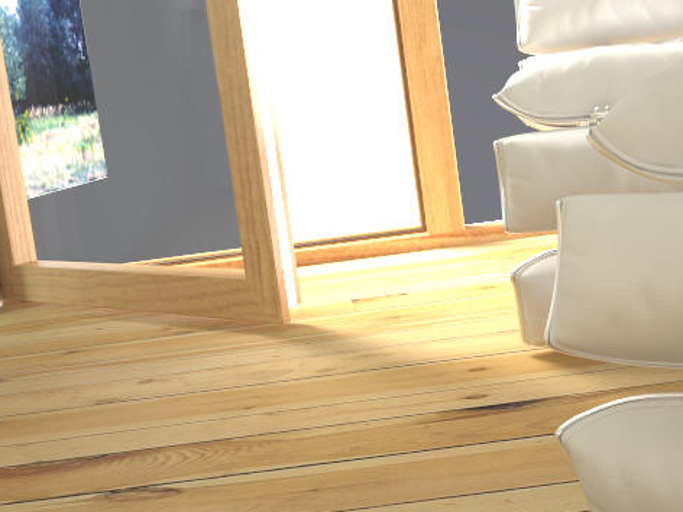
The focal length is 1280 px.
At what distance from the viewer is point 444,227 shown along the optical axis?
9.03 feet

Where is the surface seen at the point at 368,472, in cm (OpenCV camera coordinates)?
(3, 23, 135)

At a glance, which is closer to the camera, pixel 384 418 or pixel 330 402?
pixel 384 418

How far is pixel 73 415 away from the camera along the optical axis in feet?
5.80

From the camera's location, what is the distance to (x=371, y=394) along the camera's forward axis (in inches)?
65.3

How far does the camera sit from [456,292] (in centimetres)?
224

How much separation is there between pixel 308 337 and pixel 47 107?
833 mm

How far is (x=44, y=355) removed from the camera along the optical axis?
7.25 ft

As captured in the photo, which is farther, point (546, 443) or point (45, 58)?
point (45, 58)

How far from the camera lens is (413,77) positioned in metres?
2.70

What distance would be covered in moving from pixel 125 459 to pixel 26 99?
125cm

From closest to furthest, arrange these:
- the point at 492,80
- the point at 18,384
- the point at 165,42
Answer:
the point at 18,384 → the point at 165,42 → the point at 492,80

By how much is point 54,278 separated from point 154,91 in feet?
1.80

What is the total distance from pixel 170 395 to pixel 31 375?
0.36 m

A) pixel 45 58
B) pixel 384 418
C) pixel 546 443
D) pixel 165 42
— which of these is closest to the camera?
pixel 546 443

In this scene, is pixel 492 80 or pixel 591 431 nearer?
pixel 591 431

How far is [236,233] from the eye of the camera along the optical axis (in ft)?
7.13

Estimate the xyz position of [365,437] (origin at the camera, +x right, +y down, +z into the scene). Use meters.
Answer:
(0.03, 0.21, 1.48)

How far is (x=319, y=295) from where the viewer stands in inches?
94.4

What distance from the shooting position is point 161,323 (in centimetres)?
235

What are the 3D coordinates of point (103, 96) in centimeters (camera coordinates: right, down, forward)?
(-44, -30, 238)

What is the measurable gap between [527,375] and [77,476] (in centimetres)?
57

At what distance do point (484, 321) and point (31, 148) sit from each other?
1103 millimetres
